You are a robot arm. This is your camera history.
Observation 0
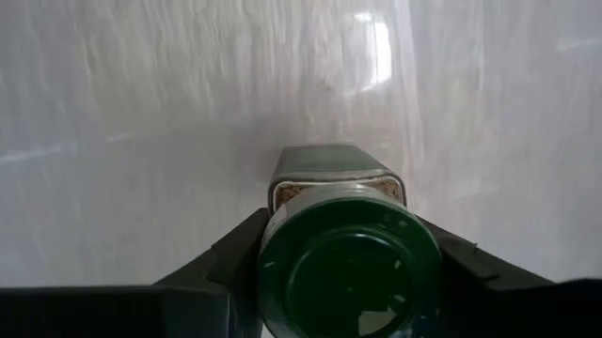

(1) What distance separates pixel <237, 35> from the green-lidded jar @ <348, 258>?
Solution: roughly 5.4 inches
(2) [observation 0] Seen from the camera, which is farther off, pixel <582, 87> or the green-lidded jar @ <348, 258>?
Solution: pixel <582, 87>
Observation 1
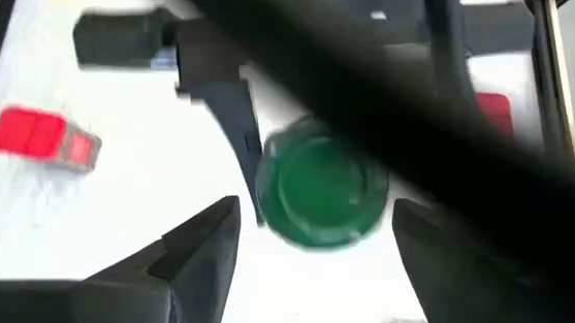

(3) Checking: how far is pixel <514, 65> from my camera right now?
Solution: roughly 18.5 inches
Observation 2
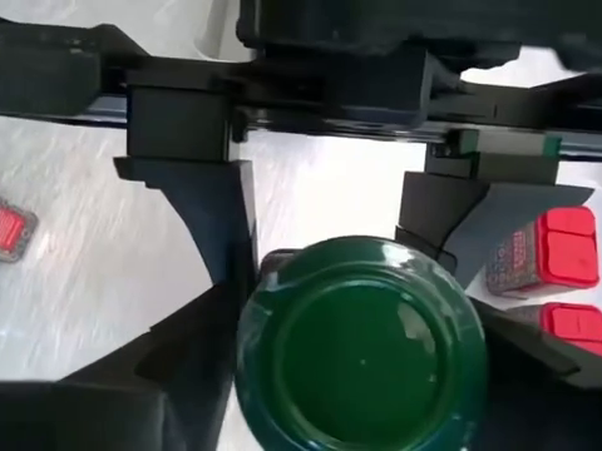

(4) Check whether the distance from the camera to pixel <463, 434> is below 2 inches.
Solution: nope
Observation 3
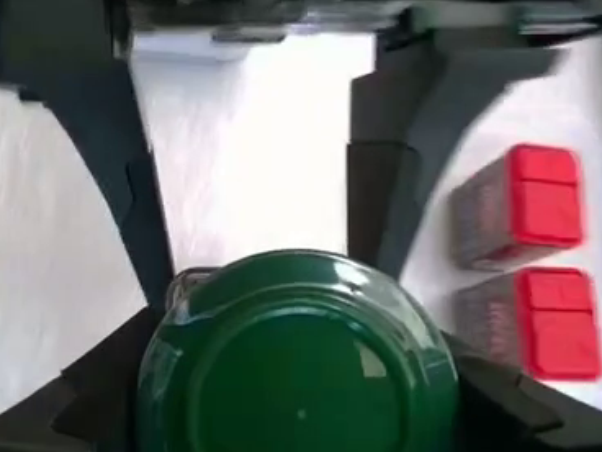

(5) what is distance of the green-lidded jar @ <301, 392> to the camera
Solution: roughly 2.9 inches
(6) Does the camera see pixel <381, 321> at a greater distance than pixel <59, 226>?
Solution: nope
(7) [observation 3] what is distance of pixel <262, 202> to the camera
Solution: roughly 16.2 inches
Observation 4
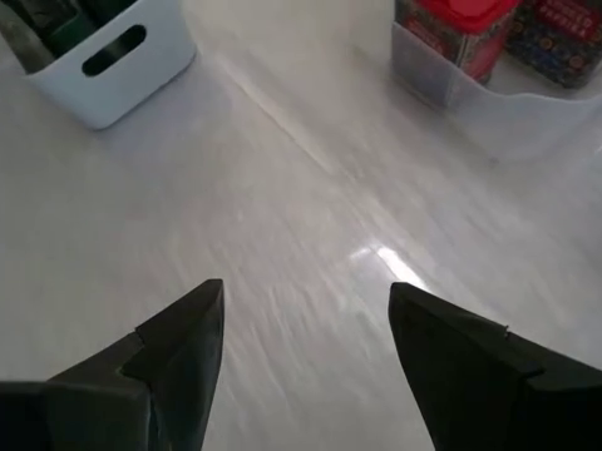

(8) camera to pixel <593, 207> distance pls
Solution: roughly 10.8 inches
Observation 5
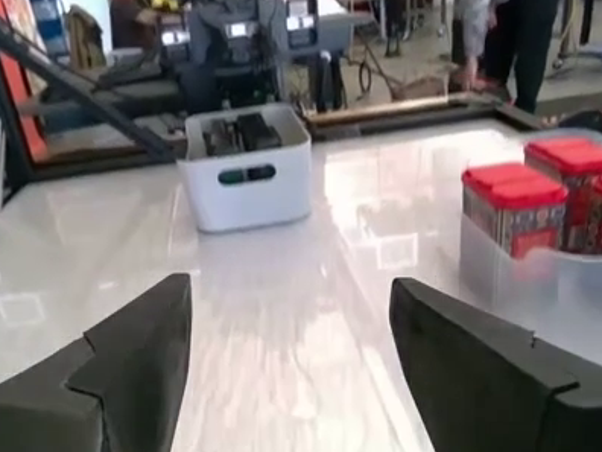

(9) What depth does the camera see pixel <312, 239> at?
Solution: roughly 19.2 inches
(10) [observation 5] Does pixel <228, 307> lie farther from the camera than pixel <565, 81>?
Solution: nope
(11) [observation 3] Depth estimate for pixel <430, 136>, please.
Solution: roughly 5.7 inches
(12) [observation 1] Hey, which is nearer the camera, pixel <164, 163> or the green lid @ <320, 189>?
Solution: the green lid @ <320, 189>
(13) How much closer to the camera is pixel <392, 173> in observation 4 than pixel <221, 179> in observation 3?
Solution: 4.1 inches
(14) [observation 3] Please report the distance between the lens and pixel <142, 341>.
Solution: roughly 3.3 inches
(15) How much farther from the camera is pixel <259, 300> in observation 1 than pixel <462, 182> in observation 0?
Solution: 8.1 inches
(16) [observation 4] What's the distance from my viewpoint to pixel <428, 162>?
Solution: roughly 12.0 inches
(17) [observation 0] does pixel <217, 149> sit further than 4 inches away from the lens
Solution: yep
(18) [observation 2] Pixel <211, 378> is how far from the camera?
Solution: roughly 3.1 inches
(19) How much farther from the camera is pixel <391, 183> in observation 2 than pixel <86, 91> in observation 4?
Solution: 4.1 inches
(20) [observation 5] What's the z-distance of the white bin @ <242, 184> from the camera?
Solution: roughly 20.1 inches
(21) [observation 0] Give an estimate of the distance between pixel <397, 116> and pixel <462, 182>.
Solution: roughly 2.2 inches
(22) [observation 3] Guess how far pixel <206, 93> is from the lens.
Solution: roughly 17.0 inches
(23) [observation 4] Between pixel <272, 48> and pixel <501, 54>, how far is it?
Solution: roughly 7.4 inches
